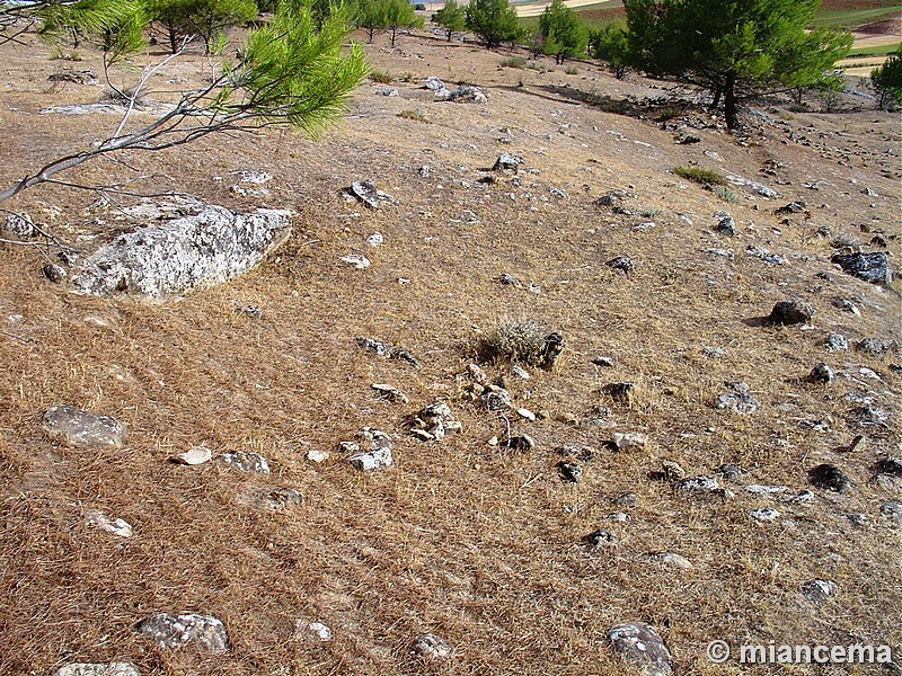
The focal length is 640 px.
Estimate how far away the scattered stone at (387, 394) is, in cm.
598.8
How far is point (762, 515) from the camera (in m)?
4.742
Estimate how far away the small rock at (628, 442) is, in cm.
558.2
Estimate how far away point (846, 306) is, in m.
8.879
